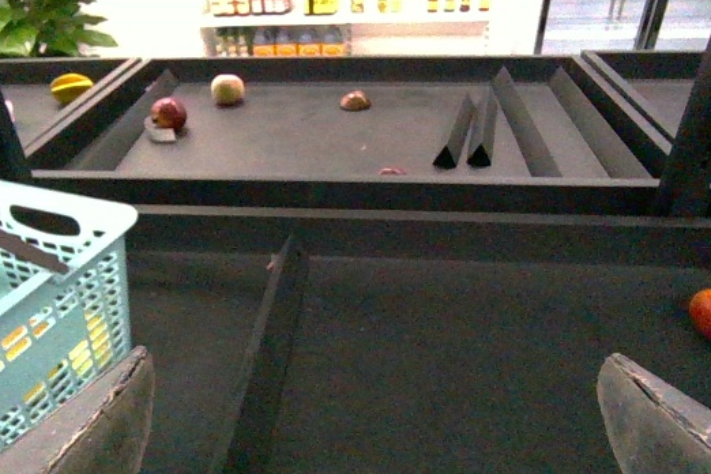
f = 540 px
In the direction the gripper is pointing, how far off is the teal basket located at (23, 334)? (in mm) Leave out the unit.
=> 246
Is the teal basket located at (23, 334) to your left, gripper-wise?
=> Yes
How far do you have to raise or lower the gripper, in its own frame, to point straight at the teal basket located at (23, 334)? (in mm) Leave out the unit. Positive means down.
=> 192
